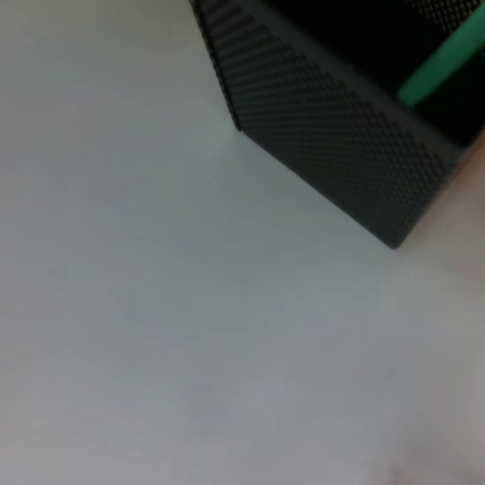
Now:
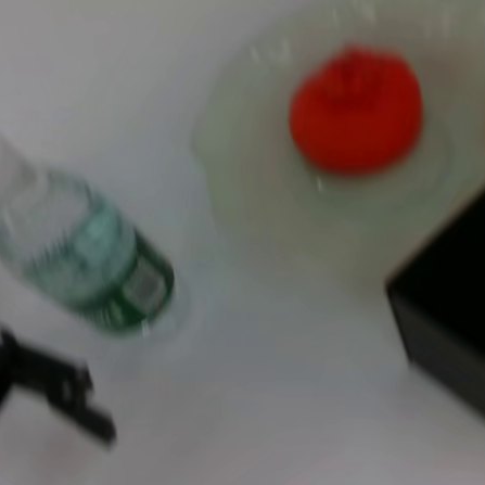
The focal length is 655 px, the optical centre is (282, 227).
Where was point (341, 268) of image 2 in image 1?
out of view
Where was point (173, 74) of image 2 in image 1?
out of view
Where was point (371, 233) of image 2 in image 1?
out of view
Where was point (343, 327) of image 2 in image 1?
[120, 31]
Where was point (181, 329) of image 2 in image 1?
out of view
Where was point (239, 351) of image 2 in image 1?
out of view
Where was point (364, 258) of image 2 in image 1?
out of view
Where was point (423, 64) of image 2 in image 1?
out of view
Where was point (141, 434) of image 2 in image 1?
out of view
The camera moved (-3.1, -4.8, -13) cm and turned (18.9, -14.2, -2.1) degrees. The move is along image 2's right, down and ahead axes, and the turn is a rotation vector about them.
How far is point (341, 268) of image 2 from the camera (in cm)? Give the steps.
Same point in image 1: out of view, so can't triangulate
Depth ~ 41.2 cm
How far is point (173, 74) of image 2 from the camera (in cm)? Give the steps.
Same point in image 1: out of view, so can't triangulate
Depth ~ 56.2 cm
